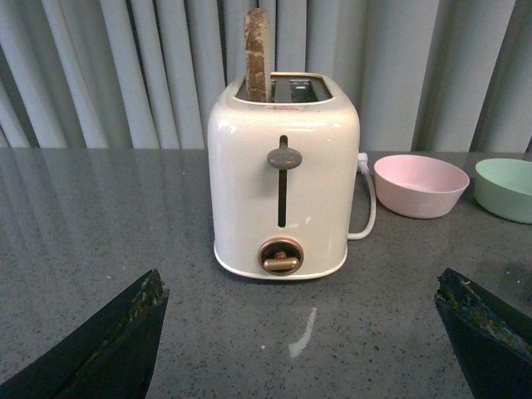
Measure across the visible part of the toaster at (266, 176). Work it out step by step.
True size ≈ 12.1 cm
Endpoints: (209, 176), (355, 176)
Size in the image = 355 − 209 = 146 px
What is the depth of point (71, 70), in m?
0.569
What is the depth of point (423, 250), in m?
0.364
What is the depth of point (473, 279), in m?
0.323
